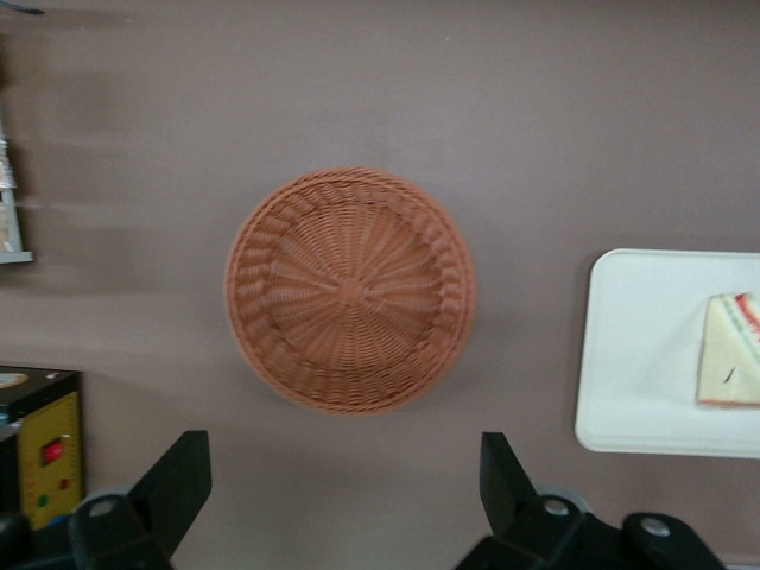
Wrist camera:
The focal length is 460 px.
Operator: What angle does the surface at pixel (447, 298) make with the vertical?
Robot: 33°.
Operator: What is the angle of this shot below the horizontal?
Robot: 82°.
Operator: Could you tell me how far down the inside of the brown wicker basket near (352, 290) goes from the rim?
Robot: 48 millimeters.
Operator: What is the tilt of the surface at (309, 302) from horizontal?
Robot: 0°.
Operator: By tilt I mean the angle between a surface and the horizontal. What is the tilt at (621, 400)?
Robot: 1°.
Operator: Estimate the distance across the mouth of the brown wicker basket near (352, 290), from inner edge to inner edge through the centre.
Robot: 273 millimeters.
